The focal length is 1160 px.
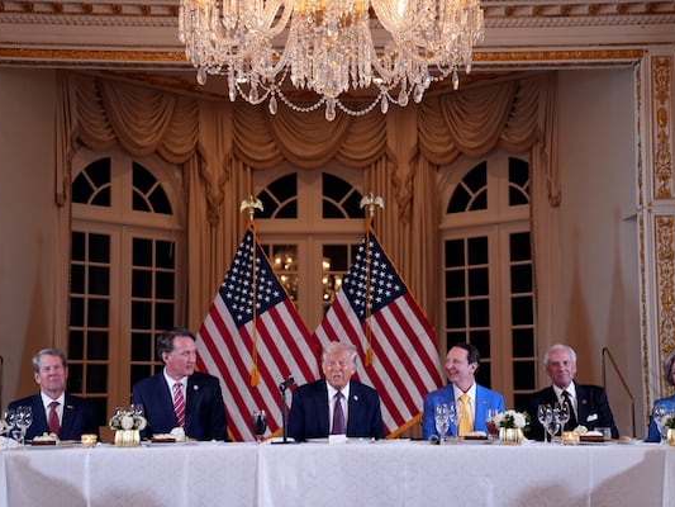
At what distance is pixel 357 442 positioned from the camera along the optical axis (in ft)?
19.4

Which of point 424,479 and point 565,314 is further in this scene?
point 565,314

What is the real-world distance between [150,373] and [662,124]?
5543mm

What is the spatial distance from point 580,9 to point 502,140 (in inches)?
90.9

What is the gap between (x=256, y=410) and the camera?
9.82m

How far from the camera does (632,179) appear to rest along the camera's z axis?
985cm

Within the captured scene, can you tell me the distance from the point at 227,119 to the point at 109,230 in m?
1.68

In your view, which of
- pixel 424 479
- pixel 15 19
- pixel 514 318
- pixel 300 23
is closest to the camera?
pixel 424 479

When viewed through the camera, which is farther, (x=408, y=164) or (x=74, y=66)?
(x=408, y=164)

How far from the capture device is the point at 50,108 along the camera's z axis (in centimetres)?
1080

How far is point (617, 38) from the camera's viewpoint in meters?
9.49

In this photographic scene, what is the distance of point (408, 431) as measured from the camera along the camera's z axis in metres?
11.5

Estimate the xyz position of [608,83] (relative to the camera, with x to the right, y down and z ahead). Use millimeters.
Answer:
(2392, -1503, 10244)

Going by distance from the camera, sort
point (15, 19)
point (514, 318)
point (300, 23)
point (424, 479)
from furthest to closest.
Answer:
point (514, 318) → point (15, 19) → point (300, 23) → point (424, 479)

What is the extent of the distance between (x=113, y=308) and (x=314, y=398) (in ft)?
16.6

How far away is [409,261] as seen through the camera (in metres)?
11.8

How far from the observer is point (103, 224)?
1160 centimetres

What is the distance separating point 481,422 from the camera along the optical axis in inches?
279

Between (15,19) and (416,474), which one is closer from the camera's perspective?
(416,474)

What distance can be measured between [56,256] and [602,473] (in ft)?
21.9

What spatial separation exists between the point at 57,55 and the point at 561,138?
15.6ft

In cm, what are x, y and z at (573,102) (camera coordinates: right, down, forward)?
(222, -142, 1092)

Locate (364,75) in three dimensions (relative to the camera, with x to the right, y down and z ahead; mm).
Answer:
(156, -1044, 6812)
